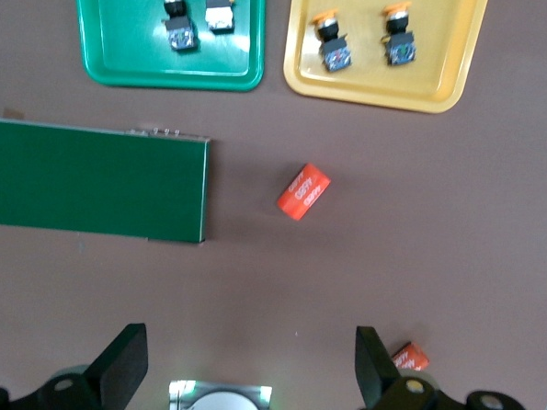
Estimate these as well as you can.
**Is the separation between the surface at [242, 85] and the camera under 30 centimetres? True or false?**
False

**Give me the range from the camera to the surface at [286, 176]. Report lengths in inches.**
Approx. 22.7 inches

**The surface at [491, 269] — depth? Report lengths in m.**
Approx. 0.628 metres

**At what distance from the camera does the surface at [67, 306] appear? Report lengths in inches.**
Approx. 25.2 inches

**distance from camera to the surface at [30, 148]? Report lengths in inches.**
Approx. 19.1 inches

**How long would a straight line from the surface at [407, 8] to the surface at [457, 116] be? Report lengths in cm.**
Approx. 17.7 centimetres

